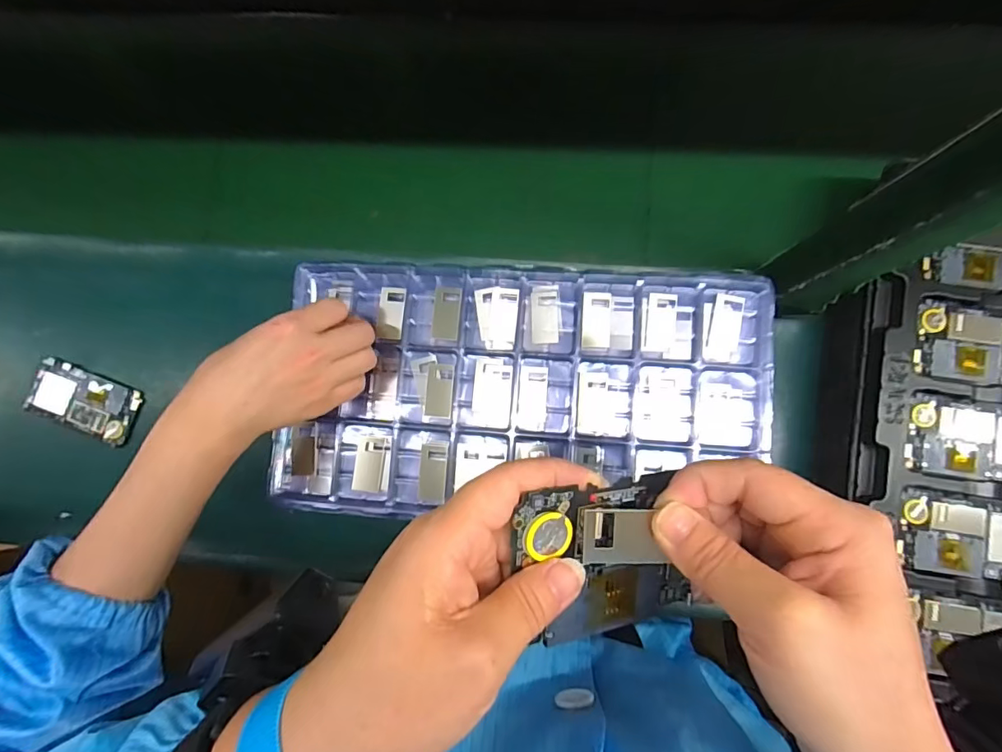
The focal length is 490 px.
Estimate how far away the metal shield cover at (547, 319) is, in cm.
40.2
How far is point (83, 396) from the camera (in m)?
0.551
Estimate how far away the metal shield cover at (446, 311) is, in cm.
40.6
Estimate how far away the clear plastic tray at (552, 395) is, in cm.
39.5
